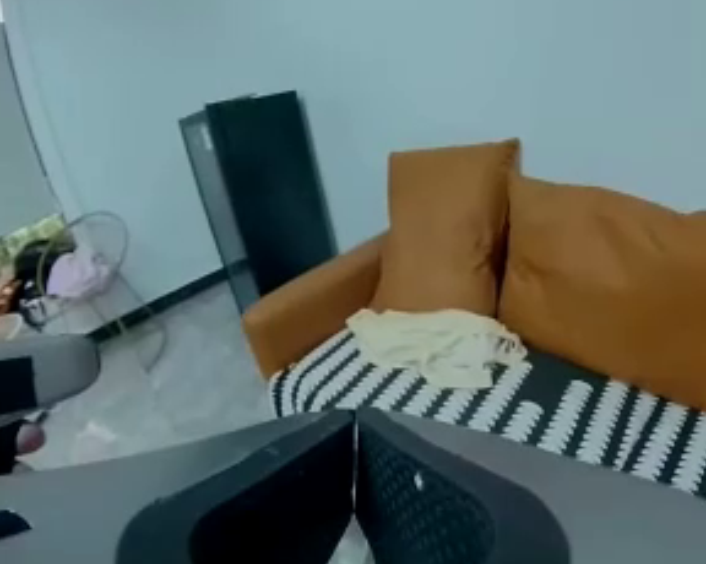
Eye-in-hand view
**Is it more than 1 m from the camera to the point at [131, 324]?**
yes

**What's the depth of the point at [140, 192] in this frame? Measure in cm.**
around 185.5 cm

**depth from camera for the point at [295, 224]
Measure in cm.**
around 151.9 cm

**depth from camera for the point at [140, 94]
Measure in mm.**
around 1689 mm

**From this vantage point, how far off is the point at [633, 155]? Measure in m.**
around 0.620 m

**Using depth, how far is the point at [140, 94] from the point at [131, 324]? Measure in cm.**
around 132.1 cm

